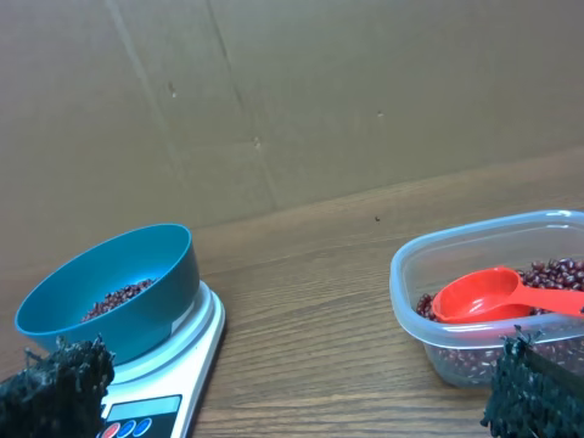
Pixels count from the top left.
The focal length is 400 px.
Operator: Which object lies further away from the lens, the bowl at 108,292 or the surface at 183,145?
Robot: surface at 183,145
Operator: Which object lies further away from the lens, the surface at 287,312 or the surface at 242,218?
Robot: surface at 242,218
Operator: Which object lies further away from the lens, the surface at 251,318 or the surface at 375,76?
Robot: surface at 375,76
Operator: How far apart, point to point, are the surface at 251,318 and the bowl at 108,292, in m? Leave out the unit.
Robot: 0.168
